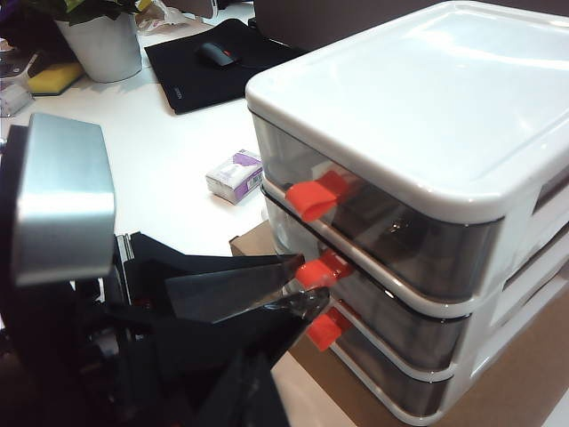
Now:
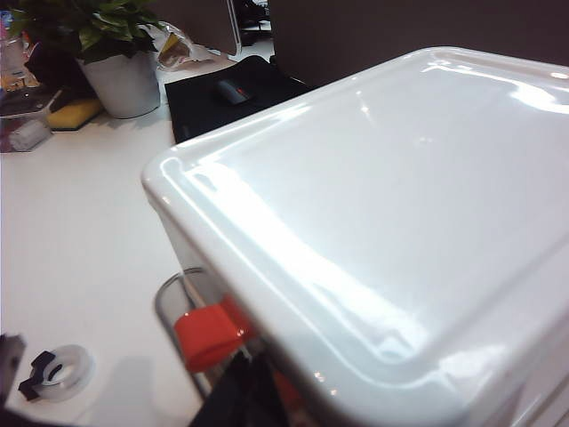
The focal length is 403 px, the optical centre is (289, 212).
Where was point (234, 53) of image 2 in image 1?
[210, 17]
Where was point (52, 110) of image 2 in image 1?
[30, 75]
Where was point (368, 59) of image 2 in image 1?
[353, 21]
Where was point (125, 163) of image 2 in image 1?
[119, 125]
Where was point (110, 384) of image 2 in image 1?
hidden
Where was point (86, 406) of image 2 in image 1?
hidden
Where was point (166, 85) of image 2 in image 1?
[146, 49]
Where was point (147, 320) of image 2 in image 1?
hidden
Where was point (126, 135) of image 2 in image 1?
[114, 99]
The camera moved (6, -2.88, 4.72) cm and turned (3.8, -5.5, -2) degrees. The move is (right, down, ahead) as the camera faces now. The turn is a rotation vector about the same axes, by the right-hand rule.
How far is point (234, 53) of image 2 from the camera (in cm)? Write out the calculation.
Same point in image 1: (210, 17)
Lens distortion: small
Corrected for the turn = (210, 17) rotated by (-3.8, 5.5, 2) degrees = (257, 49)
Shift in x = 257 - 234 = 23 px
Pixels from centre = 257 - 289 = -32 px
Depth = (focal length * move right - pixels from centre * move ahead) / shift = (403 * 6 - (-32) * 4.72) / 23 = (2418 - (-151.04)) / 23 = 2569.04 / 23 = 111.7 cm
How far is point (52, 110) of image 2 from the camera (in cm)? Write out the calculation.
Same point in image 1: (30, 75)
Lens distortion: small
Corrected for the turn = (30, 75) rotated by (-3.8, 5.5, 2) degrees = (90, 103)
Shift in x = 90 - 52 = 38 px
Pixels from centre = 90 - 289 = -199 px
Depth = (focal length * move right - pixels from centre * move ahead) / shift = (403 * 6 - (-199) * 4.72) / 38 = (2418 - (-939.28)) / 38 = 3357.28 / 38 = 88.3 cm
